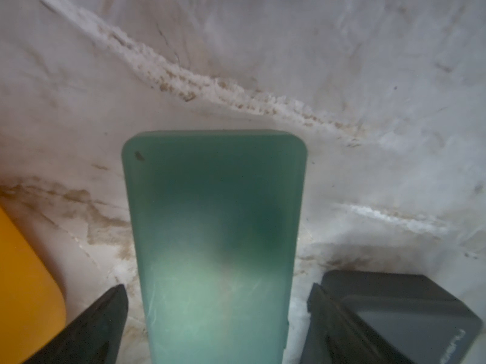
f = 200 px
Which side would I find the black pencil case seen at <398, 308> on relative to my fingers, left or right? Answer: To center on the black pencil case seen at <398, 308>, the arm must translate right.
